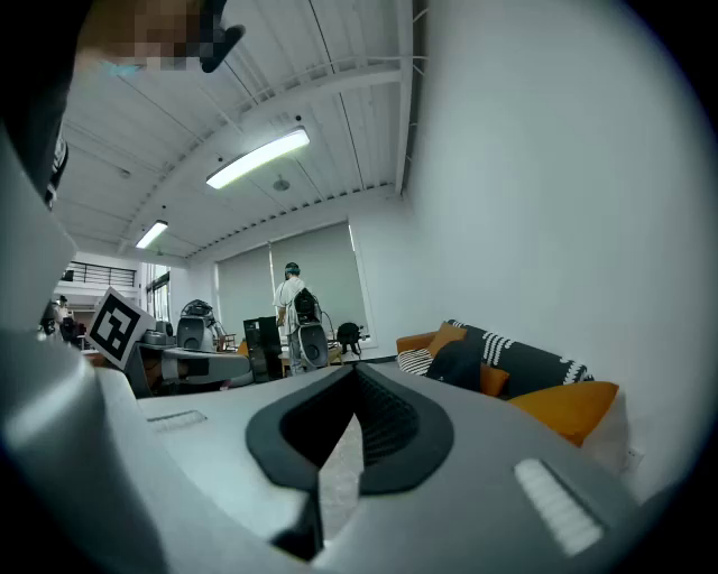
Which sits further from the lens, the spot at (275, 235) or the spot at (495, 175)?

The spot at (275, 235) is further away.

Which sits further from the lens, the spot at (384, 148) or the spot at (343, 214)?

The spot at (343, 214) is further away.

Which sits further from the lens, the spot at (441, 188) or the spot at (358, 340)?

The spot at (358, 340) is further away.

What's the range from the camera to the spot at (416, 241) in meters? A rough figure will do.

It's about 2.5 m away.

